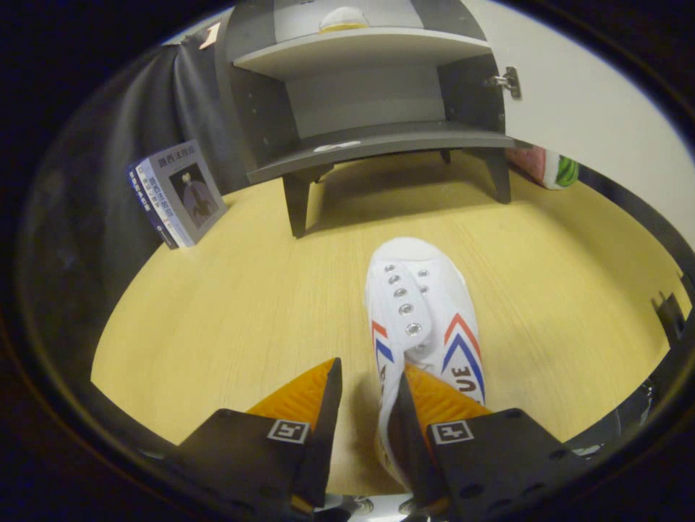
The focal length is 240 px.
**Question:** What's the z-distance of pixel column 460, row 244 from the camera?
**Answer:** Its depth is about 0.260 m.

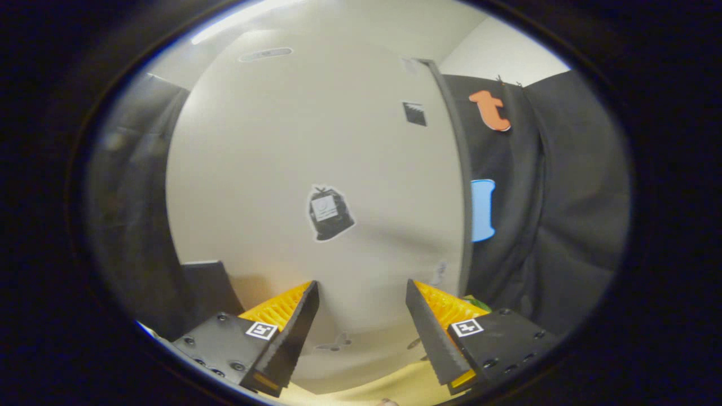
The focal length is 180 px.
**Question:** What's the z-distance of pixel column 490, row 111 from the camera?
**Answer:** Its depth is about 0.572 m.

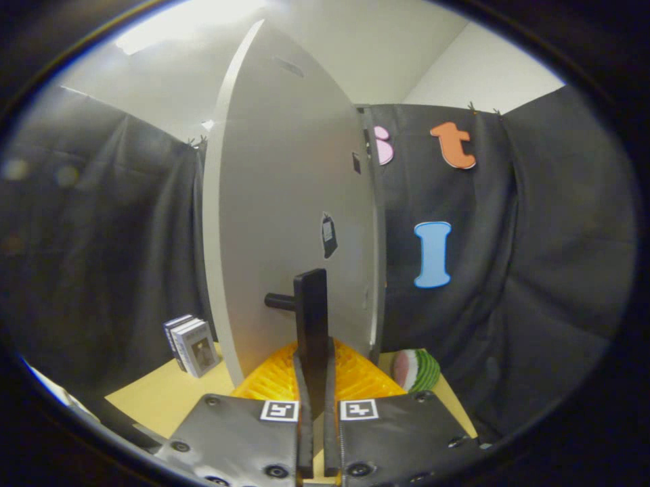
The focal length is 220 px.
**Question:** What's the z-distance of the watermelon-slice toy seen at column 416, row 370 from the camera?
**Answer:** Its depth is about 0.551 m.

